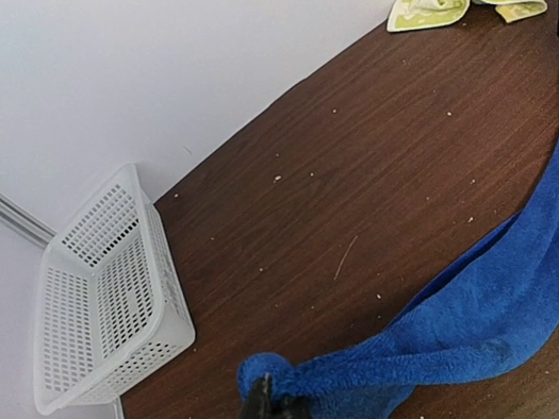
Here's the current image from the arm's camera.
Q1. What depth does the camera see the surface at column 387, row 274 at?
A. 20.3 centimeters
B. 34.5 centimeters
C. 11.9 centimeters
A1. B

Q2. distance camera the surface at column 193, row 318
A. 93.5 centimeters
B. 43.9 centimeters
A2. B

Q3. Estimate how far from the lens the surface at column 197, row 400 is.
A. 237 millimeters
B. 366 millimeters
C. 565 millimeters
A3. B

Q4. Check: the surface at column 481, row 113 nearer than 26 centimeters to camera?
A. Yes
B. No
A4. B

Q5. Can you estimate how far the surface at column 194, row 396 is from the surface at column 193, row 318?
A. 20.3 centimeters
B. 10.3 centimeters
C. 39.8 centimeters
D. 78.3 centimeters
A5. B

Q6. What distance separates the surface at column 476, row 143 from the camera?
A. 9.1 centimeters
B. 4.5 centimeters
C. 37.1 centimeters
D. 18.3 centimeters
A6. C

